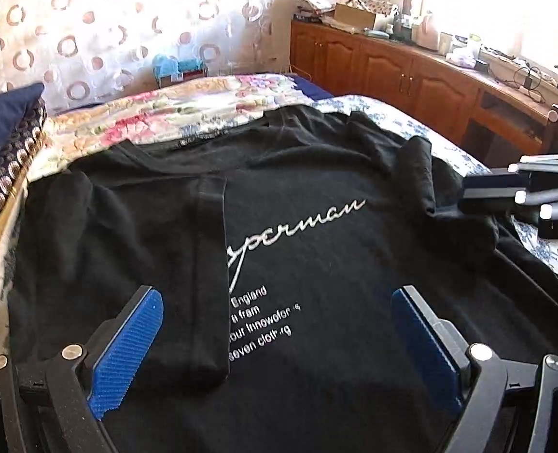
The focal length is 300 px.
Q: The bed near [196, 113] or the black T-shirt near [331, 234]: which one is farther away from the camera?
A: The bed.
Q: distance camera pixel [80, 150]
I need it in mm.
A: 828 millimetres.
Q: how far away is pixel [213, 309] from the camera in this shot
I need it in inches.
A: 7.0 inches.
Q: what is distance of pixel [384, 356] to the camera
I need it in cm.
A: 15.9 centimetres.
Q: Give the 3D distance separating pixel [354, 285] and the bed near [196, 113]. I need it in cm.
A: 99.6 centimetres.
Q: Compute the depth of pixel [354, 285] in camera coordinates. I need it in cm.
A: 19.7 centimetres.
